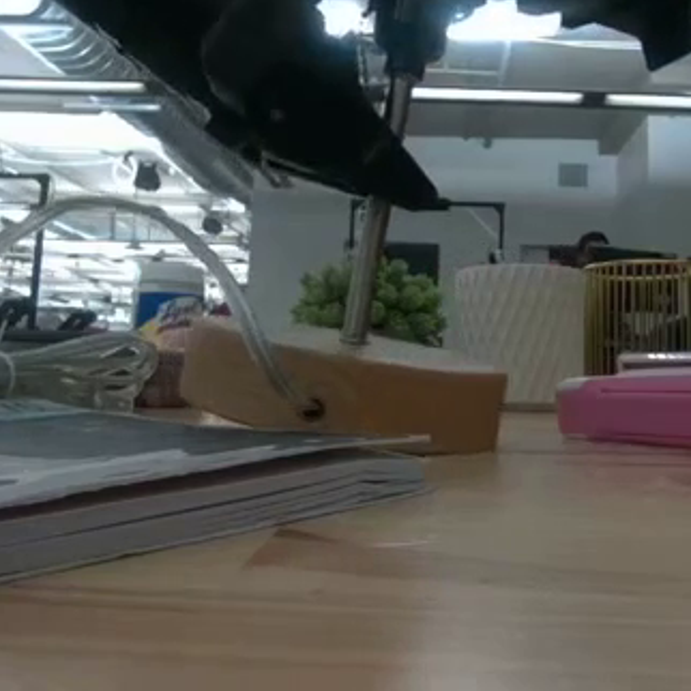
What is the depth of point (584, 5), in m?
0.393
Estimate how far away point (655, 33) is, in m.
0.441
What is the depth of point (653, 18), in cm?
42.1
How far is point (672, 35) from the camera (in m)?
0.437
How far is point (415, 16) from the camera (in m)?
0.420
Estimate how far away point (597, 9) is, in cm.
40.0
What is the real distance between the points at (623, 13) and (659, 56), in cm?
5.0
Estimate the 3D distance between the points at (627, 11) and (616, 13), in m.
0.006
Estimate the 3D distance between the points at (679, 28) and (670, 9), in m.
0.018
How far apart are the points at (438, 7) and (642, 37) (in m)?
0.140
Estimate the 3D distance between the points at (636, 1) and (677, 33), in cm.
6.2
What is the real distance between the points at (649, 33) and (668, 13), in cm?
1.9
